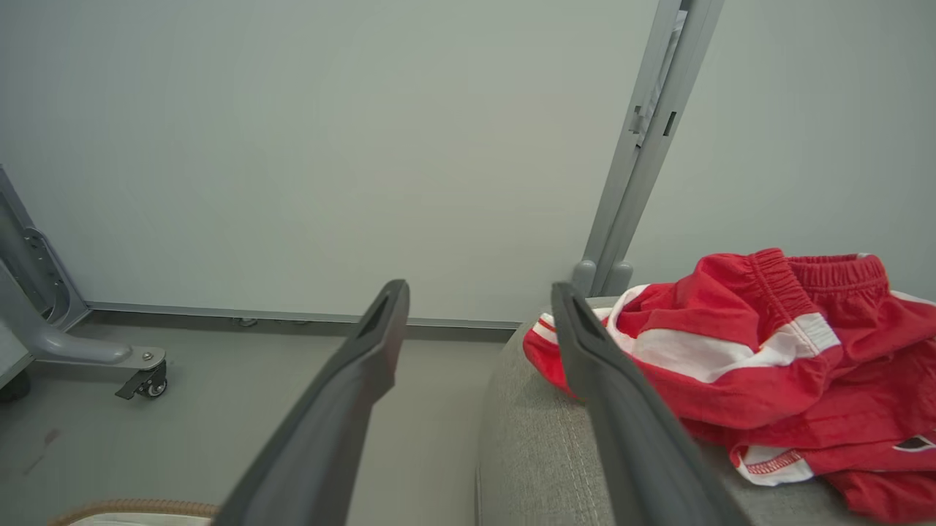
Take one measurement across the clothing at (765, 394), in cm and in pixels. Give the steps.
Real span ≈ 13.9 cm
Opposite edges: (765, 250), (765, 485)
Span in pixels = 485 − 250 = 235 px
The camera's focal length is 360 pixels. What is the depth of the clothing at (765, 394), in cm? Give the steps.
Distance from the camera = focal length × real span / span in pixels = 360 × 13.9 / 235 = 21.3 cm
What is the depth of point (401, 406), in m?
0.639
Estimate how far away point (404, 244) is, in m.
0.629
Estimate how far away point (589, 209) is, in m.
0.606
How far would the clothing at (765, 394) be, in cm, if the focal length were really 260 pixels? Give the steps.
Distance from the camera = focal length × real span / span in pixels = 260 × 13.9 / 235 = 15.4 cm
